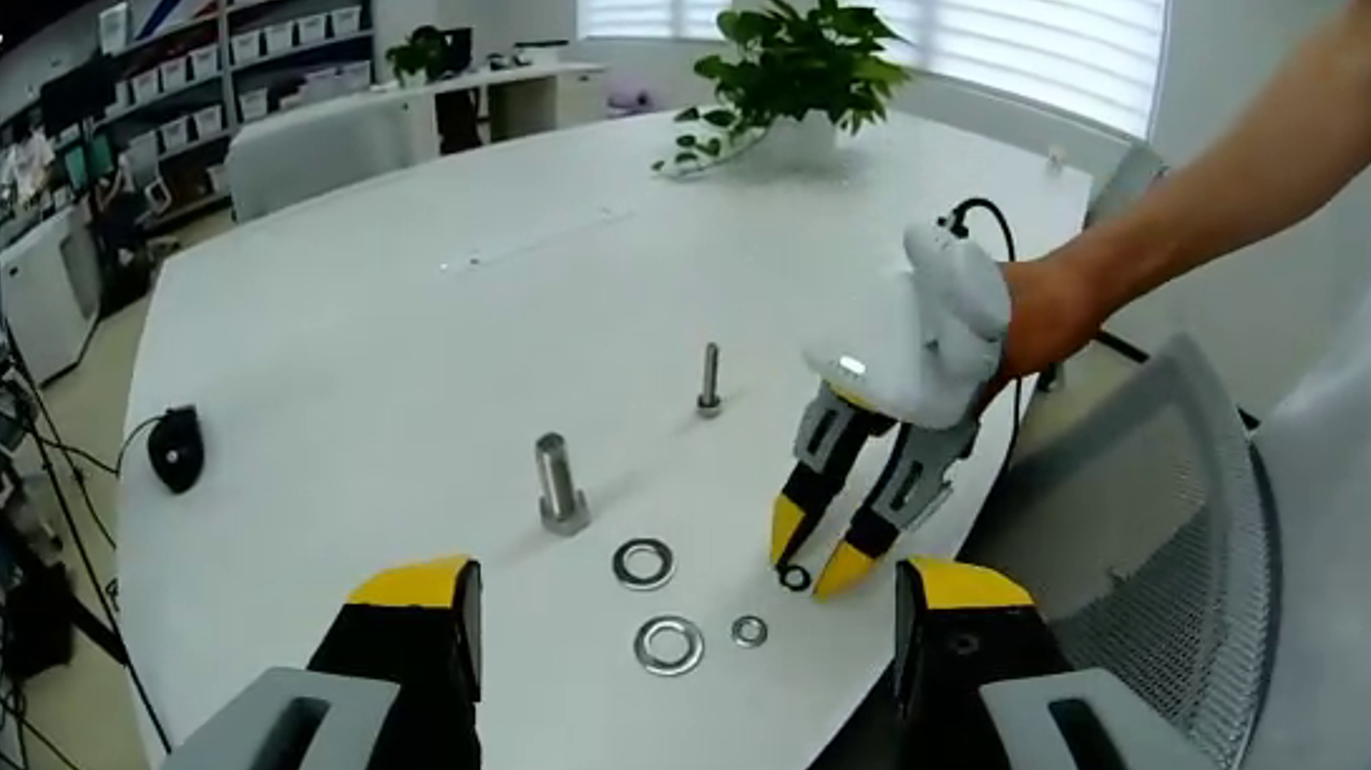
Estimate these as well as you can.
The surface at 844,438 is 3.4 in above the tabletop.
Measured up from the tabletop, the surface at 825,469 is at 2.7 in.
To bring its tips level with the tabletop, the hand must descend 6.2 in.
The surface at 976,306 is 7.6 in above the tabletop.
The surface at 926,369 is 6.4 in above the tabletop.
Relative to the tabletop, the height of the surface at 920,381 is 6.2 in.
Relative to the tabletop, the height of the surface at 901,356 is 6.5 in.
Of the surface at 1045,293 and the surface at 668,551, the surface at 1045,293 is higher.
